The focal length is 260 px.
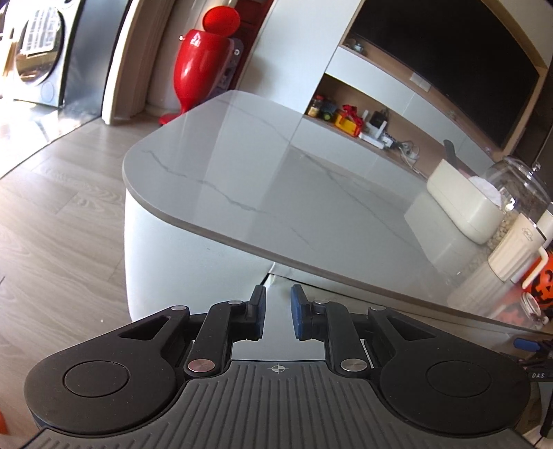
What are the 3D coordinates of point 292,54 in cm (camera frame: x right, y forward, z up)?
(8.7, 126.7, 101.9)

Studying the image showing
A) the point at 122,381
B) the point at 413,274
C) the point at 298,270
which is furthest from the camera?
the point at 413,274

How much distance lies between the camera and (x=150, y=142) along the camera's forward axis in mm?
220

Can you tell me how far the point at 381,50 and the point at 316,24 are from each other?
51.1 centimetres

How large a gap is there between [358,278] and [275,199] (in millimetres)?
96

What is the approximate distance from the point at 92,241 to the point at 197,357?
0.657 meters

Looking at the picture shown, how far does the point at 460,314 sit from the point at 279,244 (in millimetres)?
208

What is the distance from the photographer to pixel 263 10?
1.215 meters

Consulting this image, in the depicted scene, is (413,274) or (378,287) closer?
(378,287)

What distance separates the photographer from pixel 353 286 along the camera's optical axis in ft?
0.568

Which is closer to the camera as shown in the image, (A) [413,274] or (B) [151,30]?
(A) [413,274]

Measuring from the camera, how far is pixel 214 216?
0.173m

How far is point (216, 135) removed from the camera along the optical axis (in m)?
0.290

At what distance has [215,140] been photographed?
28.0cm

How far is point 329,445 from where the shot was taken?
0.114 feet

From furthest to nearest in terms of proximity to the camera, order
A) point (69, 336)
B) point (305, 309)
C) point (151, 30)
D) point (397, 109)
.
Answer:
point (397, 109) → point (151, 30) → point (69, 336) → point (305, 309)

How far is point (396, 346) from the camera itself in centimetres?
6.5

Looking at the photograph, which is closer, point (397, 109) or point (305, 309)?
point (305, 309)

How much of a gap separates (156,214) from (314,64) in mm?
1518

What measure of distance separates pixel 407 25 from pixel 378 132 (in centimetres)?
87.2

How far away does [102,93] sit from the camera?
971mm

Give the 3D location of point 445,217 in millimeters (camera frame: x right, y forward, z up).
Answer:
(377, 492, 23)

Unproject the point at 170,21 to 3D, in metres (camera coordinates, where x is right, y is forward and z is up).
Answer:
(-0.602, 1.007, 1.160)
